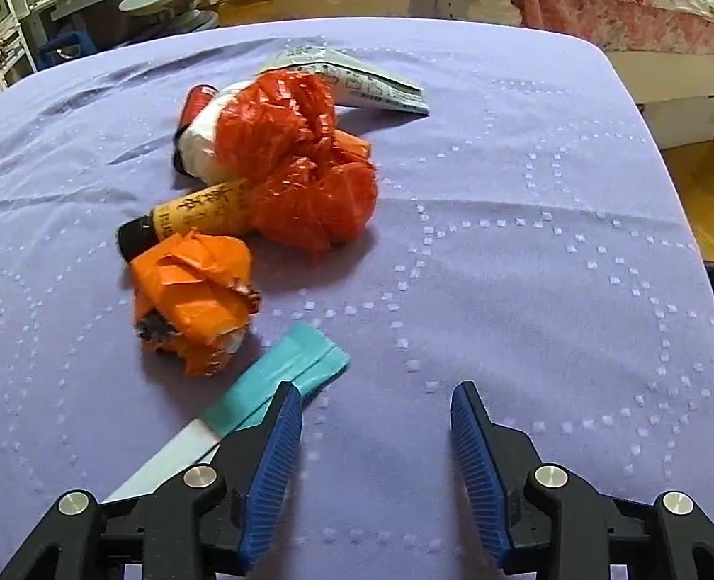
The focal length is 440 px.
<question>Please report the distance between the lens and the purple tablecloth at (518, 255).</question>
<answer>Around 16.1 cm.</answer>
<question>If I'm looking through this camera, how far away is the crumpled orange wrapper at (192, 304)?</question>
<answer>Around 11.9 cm.</answer>
<question>Which is farther away in this picture, point (603, 308) or the flat printed packet at (362, 85)?</question>
<answer>The flat printed packet at (362, 85).</answer>
